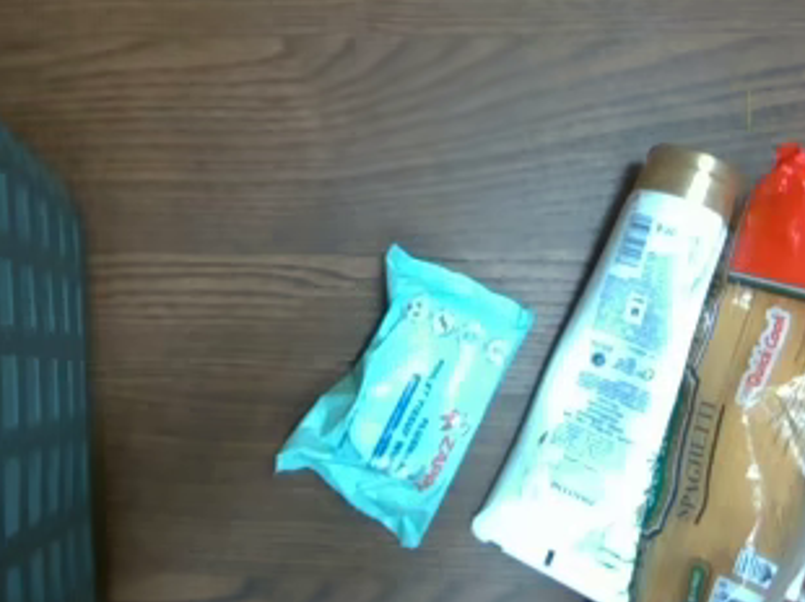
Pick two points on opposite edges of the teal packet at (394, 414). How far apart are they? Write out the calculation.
Actual size ~ 12.3 cm
Opposite edges: (348, 500), (468, 278)
Apparent size = sqrt((468 - 348)**2 + (500 - 278)**2) = 252 px
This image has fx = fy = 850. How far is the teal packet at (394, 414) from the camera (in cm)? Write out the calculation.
Depth = focal length * actual size / apparent size = 850 * 12.3 / 252 = 41.5 cm
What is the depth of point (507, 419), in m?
0.427
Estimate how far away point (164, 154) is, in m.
0.469
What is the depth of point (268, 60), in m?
0.477
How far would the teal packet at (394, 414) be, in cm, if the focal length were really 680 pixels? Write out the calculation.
Depth = focal length * actual size / apparent size = 680 * 12.3 / 252 = 33.2 cm
